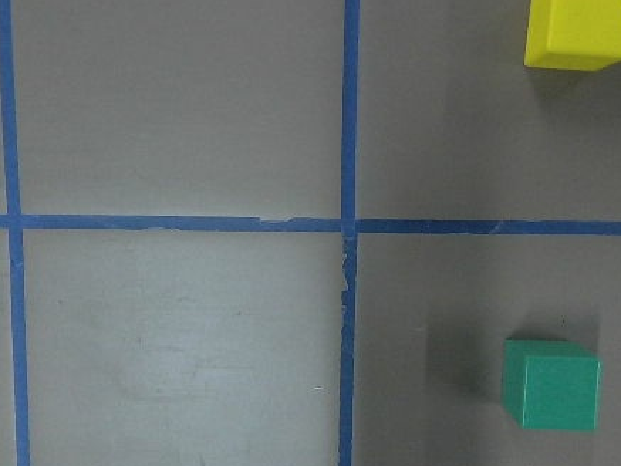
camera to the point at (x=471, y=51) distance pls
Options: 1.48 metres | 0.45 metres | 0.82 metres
0.45 metres
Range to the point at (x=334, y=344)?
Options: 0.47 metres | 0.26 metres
0.47 metres
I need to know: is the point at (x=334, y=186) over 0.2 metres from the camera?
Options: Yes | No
Yes
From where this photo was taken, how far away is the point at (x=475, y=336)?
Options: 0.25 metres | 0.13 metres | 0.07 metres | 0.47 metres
0.47 metres
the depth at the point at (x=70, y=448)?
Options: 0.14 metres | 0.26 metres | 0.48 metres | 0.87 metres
0.48 metres
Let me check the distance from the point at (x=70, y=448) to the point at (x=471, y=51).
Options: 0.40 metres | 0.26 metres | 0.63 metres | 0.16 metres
0.40 metres
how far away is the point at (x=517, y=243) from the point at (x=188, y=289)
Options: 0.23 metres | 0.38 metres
0.23 metres
